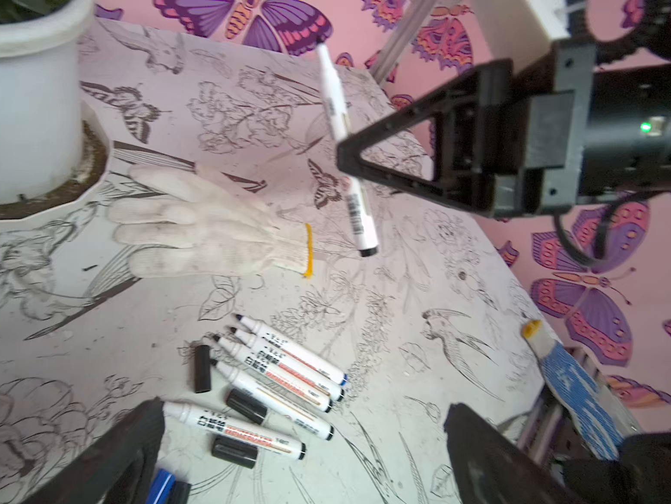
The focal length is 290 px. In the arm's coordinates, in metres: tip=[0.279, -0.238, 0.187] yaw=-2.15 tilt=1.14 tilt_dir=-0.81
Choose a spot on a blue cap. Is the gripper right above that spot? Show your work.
Blue cap: at (157, 492)
Where the gripper would land: (202, 449)
Offset right in the picture ≈ -0.027 m
Offset up in the picture ≈ -0.023 m
Picture right, in the arm's axes = (cos(yaw), sin(yaw)) = (cos(-2.15), sin(-2.15)) = (-0.547, -0.837)
Picture up, in the arm's axes = (-sin(yaw), cos(yaw)) = (0.837, -0.547)
Move = offset right * picture right + offset up * picture up = -0.027 * (-0.547, -0.837) + (-0.023) * (0.837, -0.547) = (-0.004, 0.035) m
Goal = tip + move = (0.279, -0.238) + (-0.004, 0.035) = (0.275, -0.203) m
Distance to move = sqrt((-0.004)^2 + 0.035^2) = 0.035 m
Lined up (within 0.02 m)? 0.035 >= 0.02, so no
